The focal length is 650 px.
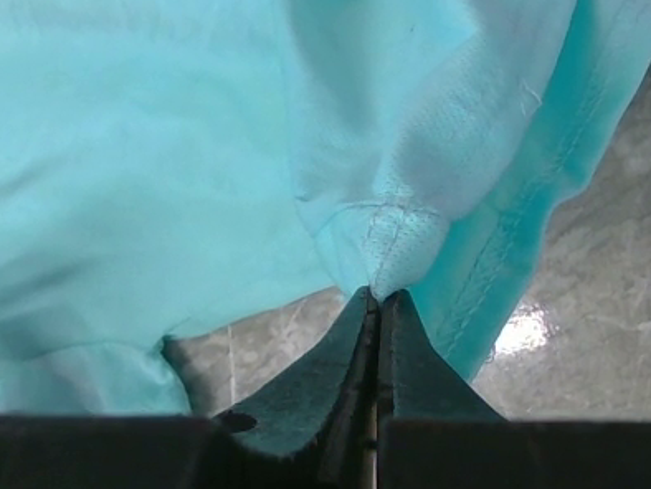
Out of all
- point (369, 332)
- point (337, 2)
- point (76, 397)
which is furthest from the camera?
point (76, 397)

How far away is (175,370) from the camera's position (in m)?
0.394

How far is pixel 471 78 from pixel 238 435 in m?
0.147

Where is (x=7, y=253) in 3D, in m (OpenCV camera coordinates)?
(-0.183, 0.005, 0.400)

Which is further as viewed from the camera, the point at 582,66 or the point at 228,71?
the point at 228,71

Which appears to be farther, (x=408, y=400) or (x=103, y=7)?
(x=103, y=7)

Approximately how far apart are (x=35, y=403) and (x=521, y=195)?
0.337 m

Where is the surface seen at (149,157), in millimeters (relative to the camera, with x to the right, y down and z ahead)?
(-90, -45, 347)

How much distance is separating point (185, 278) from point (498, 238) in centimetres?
20.9

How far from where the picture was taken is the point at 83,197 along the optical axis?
36.8cm

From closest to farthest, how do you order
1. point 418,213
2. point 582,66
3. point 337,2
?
1. point 418,213
2. point 582,66
3. point 337,2

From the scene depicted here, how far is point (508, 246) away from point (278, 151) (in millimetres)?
147

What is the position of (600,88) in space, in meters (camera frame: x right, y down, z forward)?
(0.099, -0.056, 0.222)

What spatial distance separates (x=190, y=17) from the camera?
0.312 metres

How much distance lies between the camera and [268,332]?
358 millimetres

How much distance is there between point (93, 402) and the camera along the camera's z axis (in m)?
0.400

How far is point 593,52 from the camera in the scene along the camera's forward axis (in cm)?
22.1

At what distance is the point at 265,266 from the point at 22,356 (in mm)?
182

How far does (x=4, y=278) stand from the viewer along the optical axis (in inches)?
16.01

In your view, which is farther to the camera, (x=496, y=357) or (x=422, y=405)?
(x=496, y=357)

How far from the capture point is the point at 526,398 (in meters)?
0.296

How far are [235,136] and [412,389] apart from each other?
0.255 m

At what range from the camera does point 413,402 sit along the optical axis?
82 mm
